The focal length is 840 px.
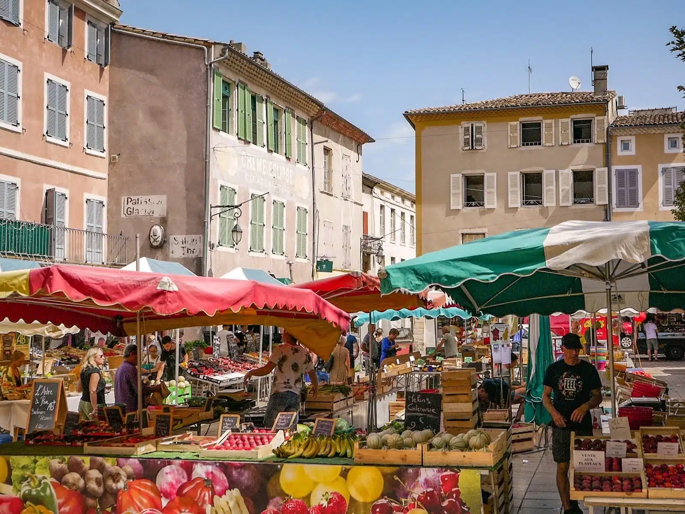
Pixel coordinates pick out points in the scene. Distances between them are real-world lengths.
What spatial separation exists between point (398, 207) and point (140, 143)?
26.3 metres

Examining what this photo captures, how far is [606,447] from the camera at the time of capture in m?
6.92

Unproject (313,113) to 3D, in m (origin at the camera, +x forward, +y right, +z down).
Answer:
(34.75, -1.22, -5.96)

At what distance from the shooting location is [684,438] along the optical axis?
741 centimetres

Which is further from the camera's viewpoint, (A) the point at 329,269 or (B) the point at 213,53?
(A) the point at 329,269

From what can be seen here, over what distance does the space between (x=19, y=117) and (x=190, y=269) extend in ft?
23.4

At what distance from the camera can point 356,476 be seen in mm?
6938

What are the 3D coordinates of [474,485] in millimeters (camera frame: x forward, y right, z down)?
(6637, 1047, 1811)

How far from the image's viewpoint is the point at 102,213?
25.9 meters

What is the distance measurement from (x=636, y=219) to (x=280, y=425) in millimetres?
33262

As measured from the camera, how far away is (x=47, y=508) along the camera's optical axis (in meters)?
7.67

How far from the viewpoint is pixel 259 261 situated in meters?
29.7

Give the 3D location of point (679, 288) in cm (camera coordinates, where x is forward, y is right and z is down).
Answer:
(928, 374, 34)

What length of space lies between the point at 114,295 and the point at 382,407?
961 centimetres

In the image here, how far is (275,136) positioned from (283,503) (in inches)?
986

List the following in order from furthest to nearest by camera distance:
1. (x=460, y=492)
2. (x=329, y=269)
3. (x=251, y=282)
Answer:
(x=329, y=269) → (x=251, y=282) → (x=460, y=492)

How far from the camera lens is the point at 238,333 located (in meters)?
28.0

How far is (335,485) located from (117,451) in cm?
207

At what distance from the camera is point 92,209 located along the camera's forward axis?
2531 cm

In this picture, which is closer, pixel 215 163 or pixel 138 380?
pixel 138 380

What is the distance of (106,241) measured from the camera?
2542 centimetres

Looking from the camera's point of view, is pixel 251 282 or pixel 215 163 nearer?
pixel 251 282

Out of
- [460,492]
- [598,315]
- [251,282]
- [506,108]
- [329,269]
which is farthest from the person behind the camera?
[506,108]
